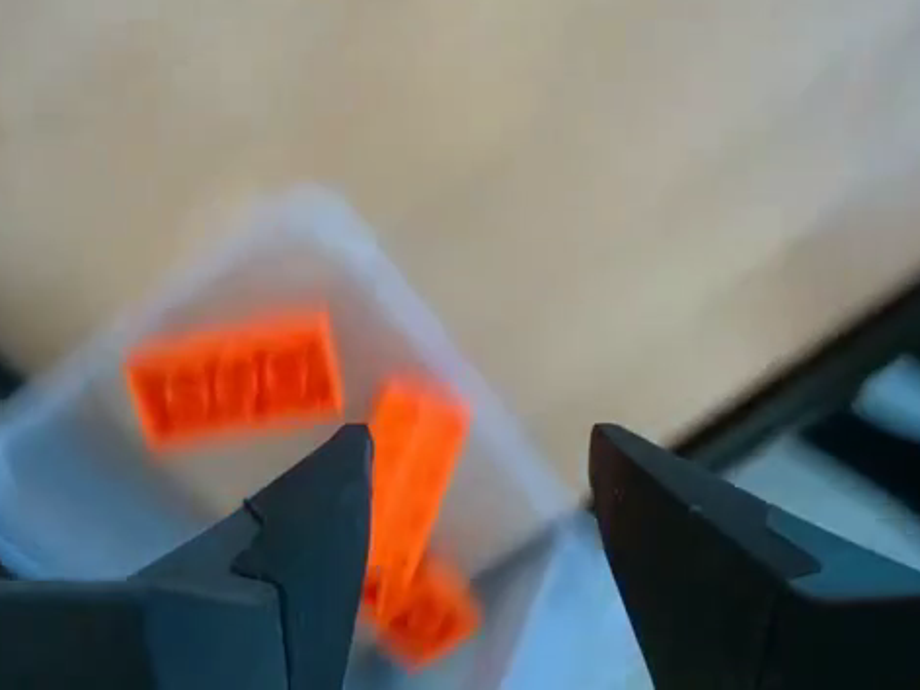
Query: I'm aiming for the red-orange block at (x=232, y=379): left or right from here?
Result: left
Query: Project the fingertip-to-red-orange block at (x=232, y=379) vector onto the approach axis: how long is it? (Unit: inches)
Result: 3.3 inches
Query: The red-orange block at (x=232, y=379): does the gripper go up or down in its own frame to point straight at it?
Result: down
